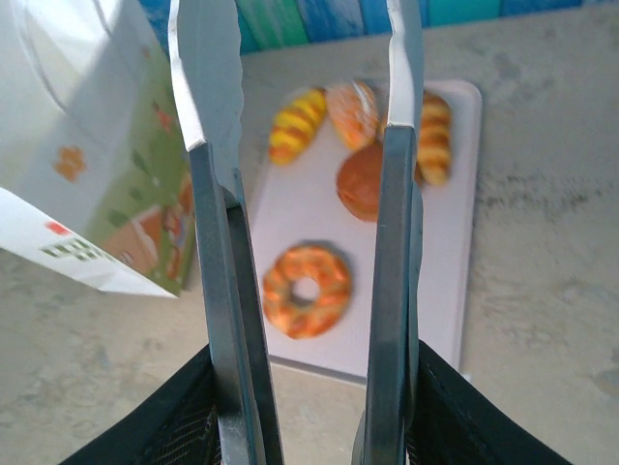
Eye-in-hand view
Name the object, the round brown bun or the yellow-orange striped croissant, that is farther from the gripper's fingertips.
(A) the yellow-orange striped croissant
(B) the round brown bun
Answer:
A
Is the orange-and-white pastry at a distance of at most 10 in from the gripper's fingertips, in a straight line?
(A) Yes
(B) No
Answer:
B
